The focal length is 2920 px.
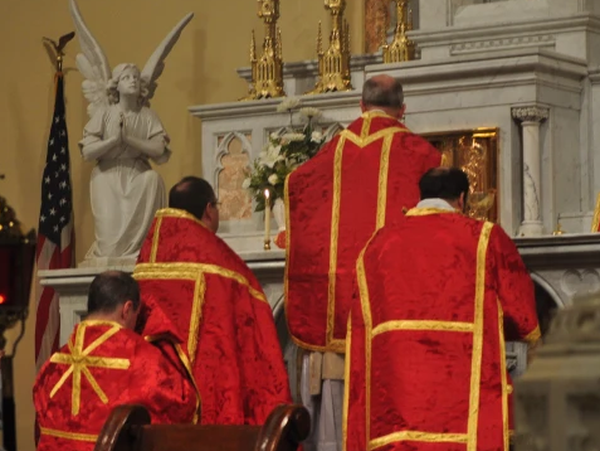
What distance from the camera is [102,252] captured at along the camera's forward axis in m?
17.4

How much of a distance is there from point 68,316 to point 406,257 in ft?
15.9

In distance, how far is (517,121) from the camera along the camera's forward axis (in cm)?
1571

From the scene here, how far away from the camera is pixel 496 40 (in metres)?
16.7

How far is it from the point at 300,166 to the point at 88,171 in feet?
21.4

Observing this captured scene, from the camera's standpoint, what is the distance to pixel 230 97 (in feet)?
65.5

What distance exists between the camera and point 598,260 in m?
14.3

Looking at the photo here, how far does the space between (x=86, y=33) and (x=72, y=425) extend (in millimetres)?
7176

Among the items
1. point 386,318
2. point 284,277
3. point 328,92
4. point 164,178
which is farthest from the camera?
point 164,178

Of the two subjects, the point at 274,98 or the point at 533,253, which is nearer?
the point at 533,253

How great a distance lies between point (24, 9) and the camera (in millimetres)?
21486

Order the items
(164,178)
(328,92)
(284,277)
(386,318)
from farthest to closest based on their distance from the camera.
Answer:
1. (164,178)
2. (328,92)
3. (284,277)
4. (386,318)

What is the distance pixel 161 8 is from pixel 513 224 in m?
5.80

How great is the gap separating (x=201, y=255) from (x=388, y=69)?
9.22ft

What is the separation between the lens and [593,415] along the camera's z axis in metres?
5.15

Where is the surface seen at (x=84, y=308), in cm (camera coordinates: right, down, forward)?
(-122, 47, 1663)

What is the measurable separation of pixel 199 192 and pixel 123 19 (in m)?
7.27

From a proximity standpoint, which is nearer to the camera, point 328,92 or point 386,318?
point 386,318

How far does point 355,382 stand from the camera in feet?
41.1

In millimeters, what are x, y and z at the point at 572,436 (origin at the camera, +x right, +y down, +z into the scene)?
(482, 372, 5152)

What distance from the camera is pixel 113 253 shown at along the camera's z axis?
56.6ft

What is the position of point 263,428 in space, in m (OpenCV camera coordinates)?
(-0.12, 0.65, 9.31)
